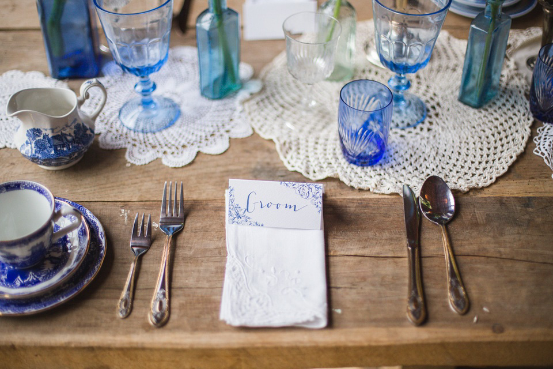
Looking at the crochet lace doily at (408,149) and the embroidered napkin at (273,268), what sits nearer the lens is the embroidered napkin.
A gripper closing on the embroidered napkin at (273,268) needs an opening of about 0.115 m.
